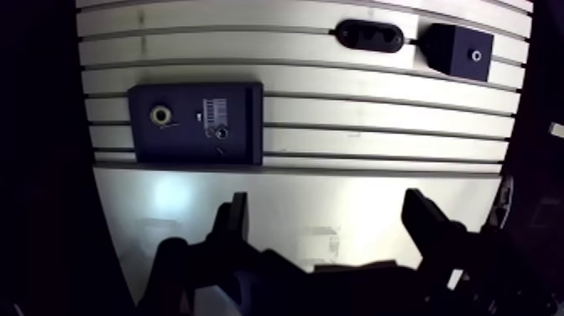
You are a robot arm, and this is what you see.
Find the distance between the smooth plate at pixel (336,193) and the camera. (Unit: centimetres)
Answer:
55.1 cm.
Find the distance between the black oval holder at pixel (370,35) and the camera. (Unit: centimetres)
Answer:
42.9 cm.
Find the distance between the spot at pixel (114,195) and the camera. (Unit: centimetres)
Answer:
55.2 cm.
Find the distance between the spot at pixel (224,302) and the camera. (Unit: centimetres)
Answer:
68.3 cm.
Find the distance between the spot at pixel (484,113) and the camera. (Unit: centimetres)
Answer:
49.1 cm.
Find the distance between the dark blue cube at pixel (453,47) and the camera. (Unit: centimetres)
Answer:
37.6 cm.
When you look at this picture and think about how far things are from the camera, which would you say is nearer, the spot at pixel (404,265) or the spot at pixel (381,164)?
Answer:
The spot at pixel (381,164).
Which of these is closer to the viewer: the spot at pixel (425,15) or the spot at pixel (206,231)?
Answer:
The spot at pixel (425,15).
